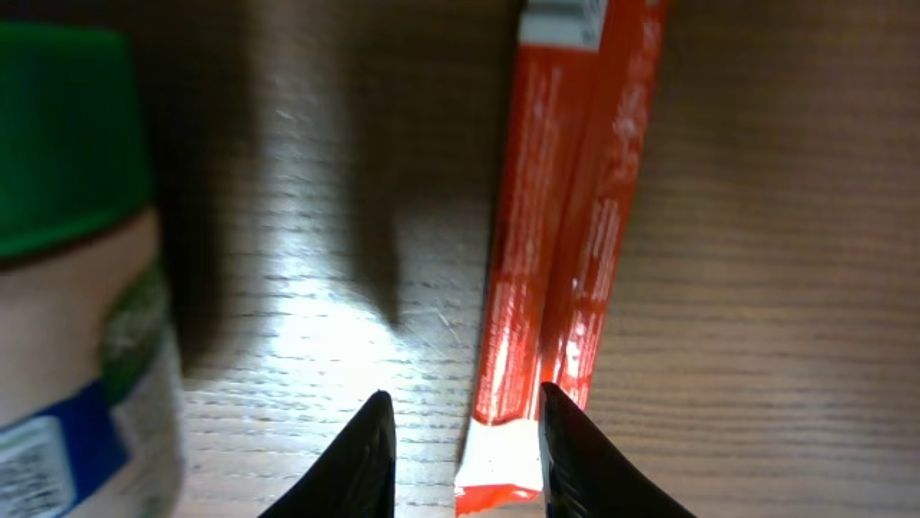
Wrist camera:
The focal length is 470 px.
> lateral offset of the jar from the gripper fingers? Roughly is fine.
5 cm to the left
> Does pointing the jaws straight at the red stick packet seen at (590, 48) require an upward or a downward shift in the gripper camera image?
up
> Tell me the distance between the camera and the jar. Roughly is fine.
about 6 cm
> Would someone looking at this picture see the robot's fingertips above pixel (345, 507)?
yes
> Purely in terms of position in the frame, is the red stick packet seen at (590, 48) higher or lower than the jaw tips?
higher
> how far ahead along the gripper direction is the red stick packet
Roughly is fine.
about 2 cm
